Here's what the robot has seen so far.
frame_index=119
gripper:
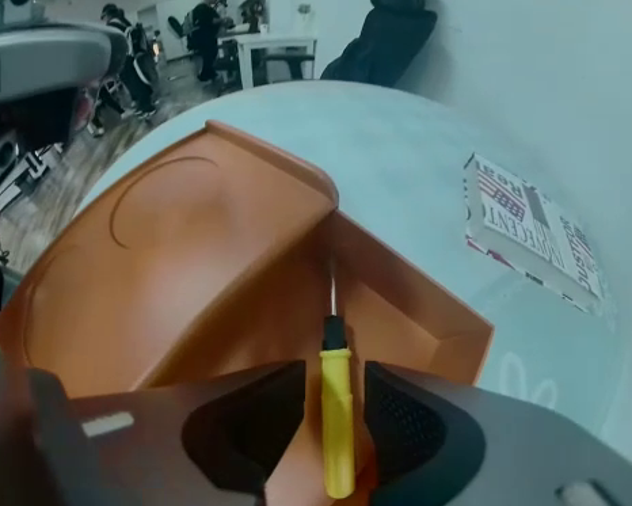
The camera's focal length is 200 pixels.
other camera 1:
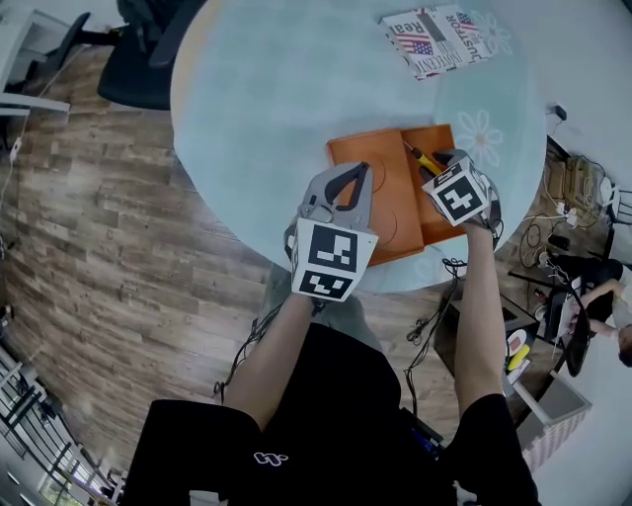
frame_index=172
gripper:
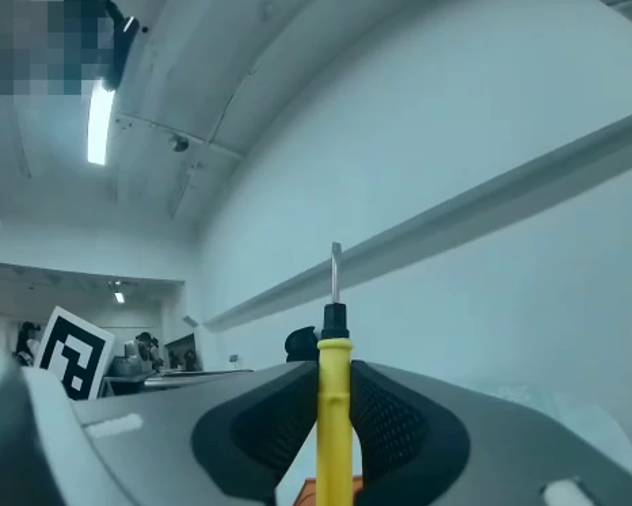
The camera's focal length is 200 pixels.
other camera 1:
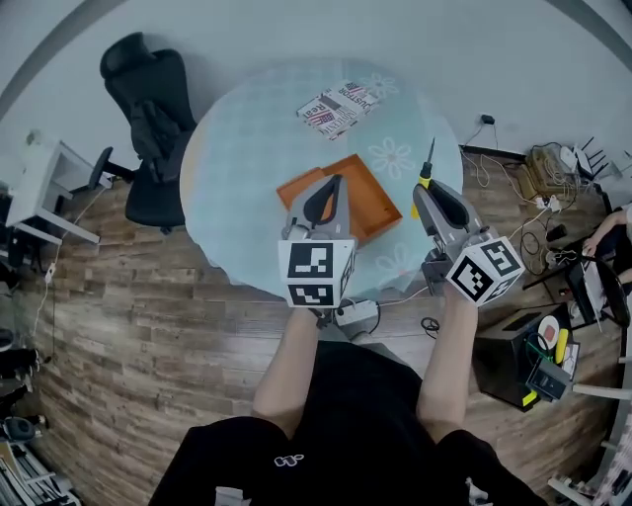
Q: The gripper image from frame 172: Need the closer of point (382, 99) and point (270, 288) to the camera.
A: Point (382, 99)
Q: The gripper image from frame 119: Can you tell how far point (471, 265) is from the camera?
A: Around 18.5 cm
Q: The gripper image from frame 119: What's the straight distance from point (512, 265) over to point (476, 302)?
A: Around 8.9 cm
